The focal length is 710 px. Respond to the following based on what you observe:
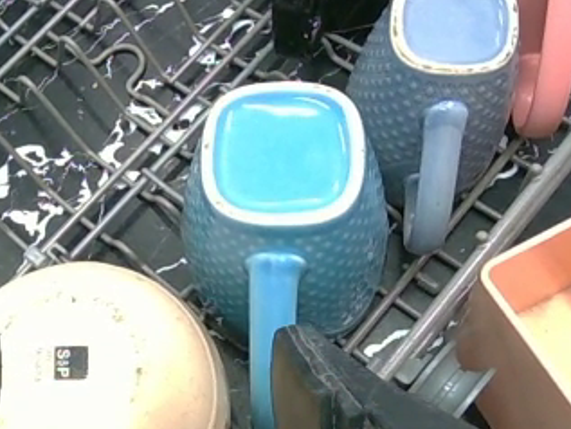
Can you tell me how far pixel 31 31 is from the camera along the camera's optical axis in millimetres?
401

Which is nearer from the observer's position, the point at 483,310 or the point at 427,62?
the point at 483,310

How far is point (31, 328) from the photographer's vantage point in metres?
0.208

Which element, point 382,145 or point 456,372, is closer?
point 456,372

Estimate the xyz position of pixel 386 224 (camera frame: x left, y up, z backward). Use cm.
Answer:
(-3.5, -0.4, -26.0)

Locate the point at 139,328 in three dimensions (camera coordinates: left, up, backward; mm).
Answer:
(45, -35, -213)

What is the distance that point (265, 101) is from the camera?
9.03 inches

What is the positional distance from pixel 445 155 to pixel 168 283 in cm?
13.6

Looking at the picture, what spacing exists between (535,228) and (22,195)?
24.4cm

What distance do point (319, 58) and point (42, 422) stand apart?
0.245m

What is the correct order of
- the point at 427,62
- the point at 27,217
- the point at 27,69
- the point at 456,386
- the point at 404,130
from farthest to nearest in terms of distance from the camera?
the point at 27,69 → the point at 27,217 → the point at 404,130 → the point at 427,62 → the point at 456,386

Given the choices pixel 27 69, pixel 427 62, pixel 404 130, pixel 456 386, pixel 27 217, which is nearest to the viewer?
pixel 456 386

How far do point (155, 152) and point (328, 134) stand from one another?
15.5cm

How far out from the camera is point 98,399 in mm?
199

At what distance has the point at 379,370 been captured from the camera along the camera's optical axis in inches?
8.38

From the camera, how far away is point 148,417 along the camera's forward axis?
0.663 ft

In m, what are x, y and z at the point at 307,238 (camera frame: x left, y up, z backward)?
(-0.006, -0.008, -0.219)

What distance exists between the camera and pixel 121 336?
0.210 m

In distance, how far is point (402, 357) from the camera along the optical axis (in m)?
0.212

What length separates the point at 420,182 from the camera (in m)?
0.271

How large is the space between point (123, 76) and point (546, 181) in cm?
23.3

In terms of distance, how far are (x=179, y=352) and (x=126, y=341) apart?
18 mm

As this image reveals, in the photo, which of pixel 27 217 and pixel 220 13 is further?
pixel 220 13
